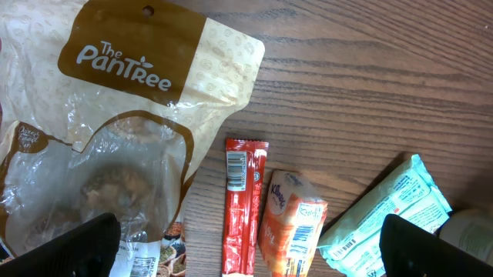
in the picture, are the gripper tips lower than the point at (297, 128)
Yes.

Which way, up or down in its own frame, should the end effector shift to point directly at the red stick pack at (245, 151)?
It's down in the gripper's frame.

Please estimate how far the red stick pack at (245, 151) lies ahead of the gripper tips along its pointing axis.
10.1 centimetres from the fingertips.

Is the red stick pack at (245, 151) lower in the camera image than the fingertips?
No.

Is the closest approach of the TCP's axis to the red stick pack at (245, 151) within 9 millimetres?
No

